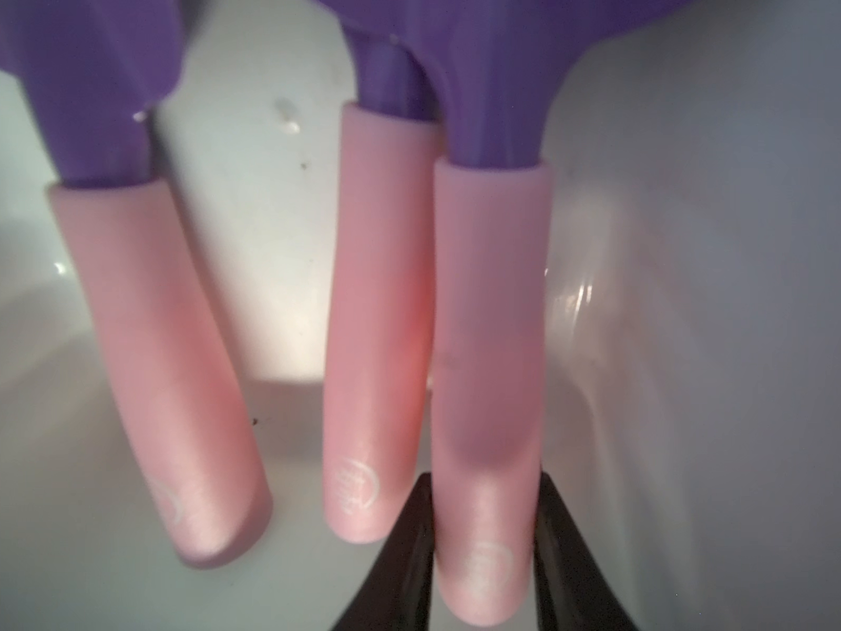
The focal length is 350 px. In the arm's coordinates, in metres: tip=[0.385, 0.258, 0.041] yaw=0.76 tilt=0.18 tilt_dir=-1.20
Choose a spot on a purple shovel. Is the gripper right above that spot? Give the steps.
Purple shovel: at (91, 56)
Spot straight below the gripper: (474, 500)
Error right in the picture ~ -0.062 m
Error up in the picture ~ 0.093 m
Picture right, in the arm's axes = (cos(yaw), sin(yaw)) = (cos(0.76), sin(0.76)) = (0.725, 0.689)
Picture up, in the arm's axes = (-sin(yaw), cos(yaw)) = (-0.689, 0.725)
Move = error right * picture right + error up * picture up = -0.062 * (0.725, 0.689) + 0.093 * (-0.689, 0.725) = (-0.109, 0.025) m
Target = tip + move = (0.385, 0.258) + (-0.109, 0.025) = (0.276, 0.283) m
Distance to move = sqrt((-0.109)**2 + 0.025**2) = 0.112 m
Lined up (within 0.02 m)? 0.112 >= 0.02, so no
